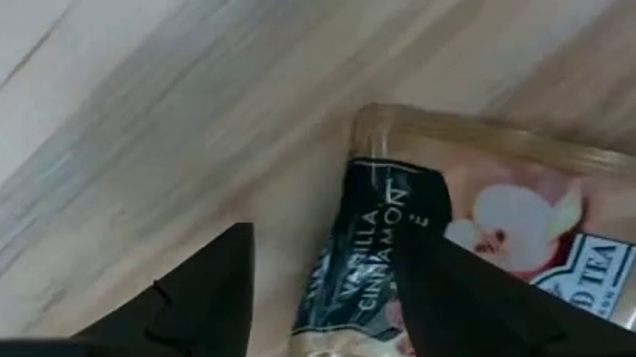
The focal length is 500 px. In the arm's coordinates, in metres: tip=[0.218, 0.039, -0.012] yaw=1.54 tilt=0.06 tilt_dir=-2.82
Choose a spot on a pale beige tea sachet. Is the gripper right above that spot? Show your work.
Pale beige tea sachet: at (511, 240)
Going straight down, the gripper lands at: (328, 246)
Offset right in the picture: about 0.038 m
Offset up in the picture: about 0.004 m
Picture right, in the arm's axes = (cos(yaw), sin(yaw)) = (cos(1.54), sin(1.54)) = (0.031, 1.000)
Picture up, in the arm's axes = (-sin(yaw), cos(yaw)) = (-1.000, 0.031)
Move = offset right * picture right + offset up * picture up = 0.038 * (0.031, 1.000) + 0.004 * (-1.000, 0.031) = (-0.003, 0.038) m
New position = tip + move = (0.218, 0.039) + (-0.003, 0.038) = (0.215, 0.077) m
Distance to move = sqrt((-0.003)^2 + 0.038^2) = 0.038 m
Lined up (within 0.02 m)? 0.038 >= 0.02, so no
